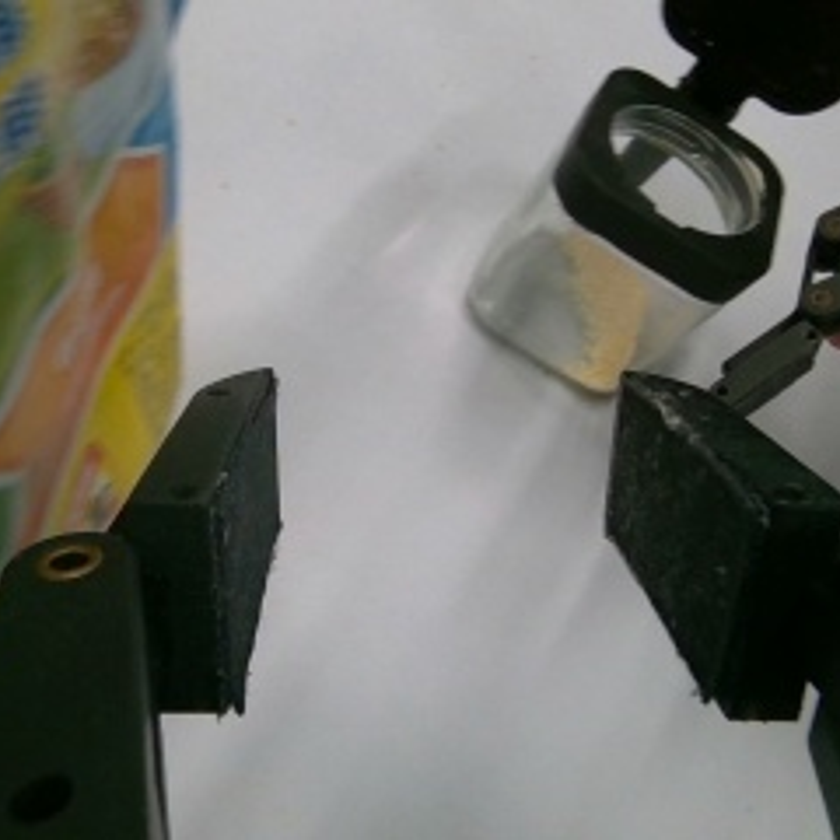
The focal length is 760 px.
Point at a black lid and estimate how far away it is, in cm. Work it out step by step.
Position in the image: (712, 264)
Endpoints: (579, 127), (771, 249)
Apparent span = sqrt((771 - 579)**2 + (249 - 127)**2) = 227 px
True span ~ 7.1 cm
Depth = focal length * true span / apparent span = 760 * 7.1 / 227 = 23.8 cm
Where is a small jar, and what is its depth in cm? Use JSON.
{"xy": [631, 246], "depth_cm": 23.4}
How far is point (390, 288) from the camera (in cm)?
28.8
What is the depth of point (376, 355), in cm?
27.2
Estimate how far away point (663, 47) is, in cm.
43.8
